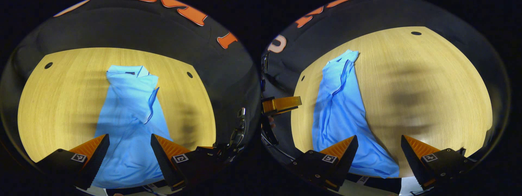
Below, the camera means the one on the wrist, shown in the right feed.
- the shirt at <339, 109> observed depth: 8.7 inches
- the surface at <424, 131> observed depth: 6.9 inches
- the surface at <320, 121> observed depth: 8.1 inches
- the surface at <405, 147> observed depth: 4.7 inches
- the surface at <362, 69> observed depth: 10.7 inches
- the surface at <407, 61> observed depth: 9.8 inches
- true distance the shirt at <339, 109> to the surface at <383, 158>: 7.7 inches
